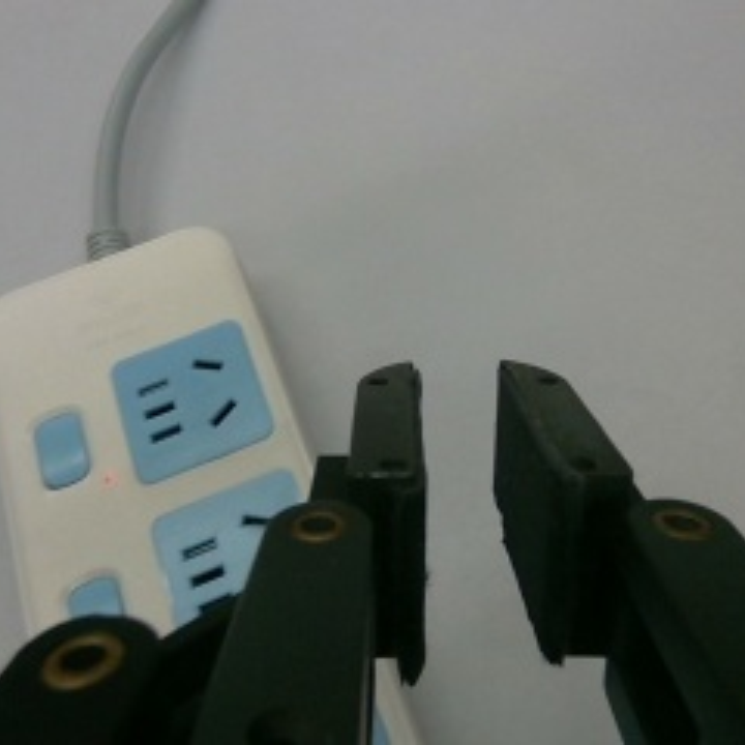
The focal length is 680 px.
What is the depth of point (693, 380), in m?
0.192
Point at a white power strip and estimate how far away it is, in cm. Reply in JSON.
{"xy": [79, 352], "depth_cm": 17.1}
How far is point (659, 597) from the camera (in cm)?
6.2
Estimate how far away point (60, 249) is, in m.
0.218
